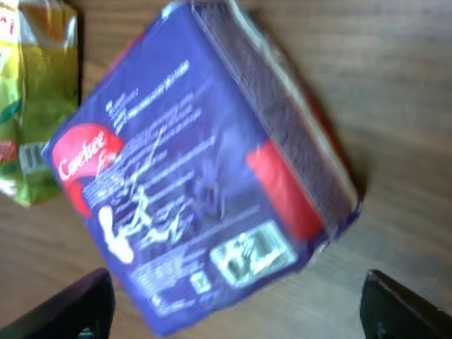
How far to the side of the end effector does the purple packet near <195, 164> lie? Tell me briefly. Estimate: 0.016 meters left.
How much more must the gripper move forward for its fingers to be level with the purple packet near <195, 164>? Tell me briefly. Around 0.048 meters forward.
How far should the fingers shift up or down, in the wrist frame, to be in line with the purple packet near <195, 164>? Tell me briefly. Target offset 0.016 meters up.
How much more forward travel do the fingers need to be level with the barcode near <32, 162>? Tell me briefly. Roughly 0.133 meters ahead of the tips.
Determine the left-right offset of the barcode near <32, 162> from the fingertips. Tell me briefly. 0.137 meters left, more or less.
